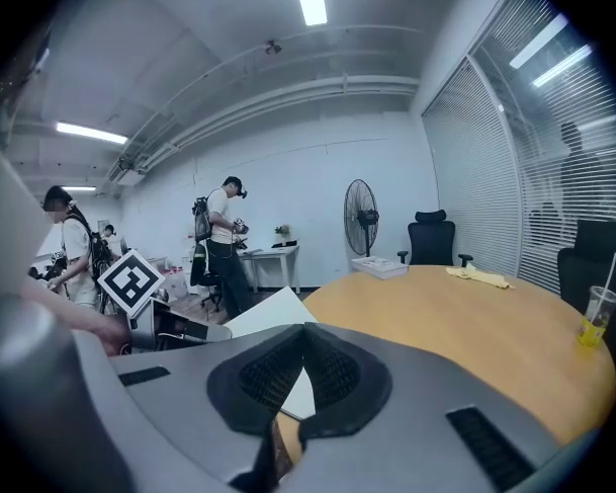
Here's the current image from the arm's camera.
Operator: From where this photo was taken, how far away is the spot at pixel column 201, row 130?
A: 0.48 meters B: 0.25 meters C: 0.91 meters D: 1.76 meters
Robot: D: 1.76 meters
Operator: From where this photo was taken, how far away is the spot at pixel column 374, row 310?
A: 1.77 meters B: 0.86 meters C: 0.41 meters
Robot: C: 0.41 meters
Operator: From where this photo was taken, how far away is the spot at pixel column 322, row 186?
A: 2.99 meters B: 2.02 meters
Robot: B: 2.02 meters
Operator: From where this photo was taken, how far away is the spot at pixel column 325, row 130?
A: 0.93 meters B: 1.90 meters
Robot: B: 1.90 meters
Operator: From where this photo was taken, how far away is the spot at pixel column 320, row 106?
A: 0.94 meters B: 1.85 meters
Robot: B: 1.85 meters
